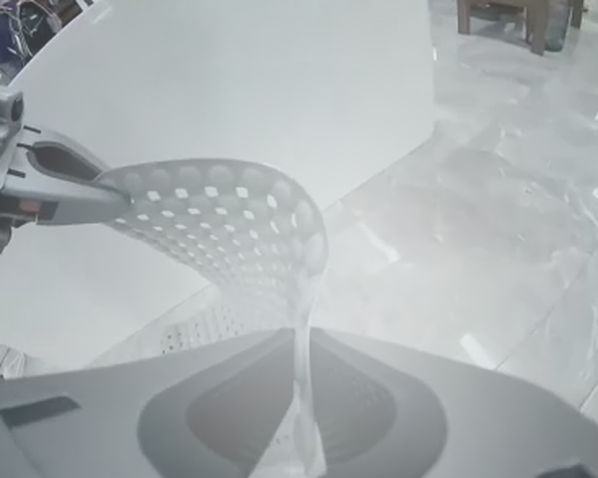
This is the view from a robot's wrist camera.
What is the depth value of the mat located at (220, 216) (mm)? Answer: roughly 194 mm
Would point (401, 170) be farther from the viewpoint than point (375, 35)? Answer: yes
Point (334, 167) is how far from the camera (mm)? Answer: roughly 529 mm
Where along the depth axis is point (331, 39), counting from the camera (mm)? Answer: roughly 325 mm
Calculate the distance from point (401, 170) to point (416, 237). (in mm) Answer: roughly 198 mm
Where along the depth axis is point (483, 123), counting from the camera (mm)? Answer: roughly 558 mm
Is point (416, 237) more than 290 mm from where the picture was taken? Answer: yes
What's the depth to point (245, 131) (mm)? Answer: roughly 385 mm
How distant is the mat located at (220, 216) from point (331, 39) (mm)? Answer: roughly 355 mm
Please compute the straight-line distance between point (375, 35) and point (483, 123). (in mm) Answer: roughly 450 mm
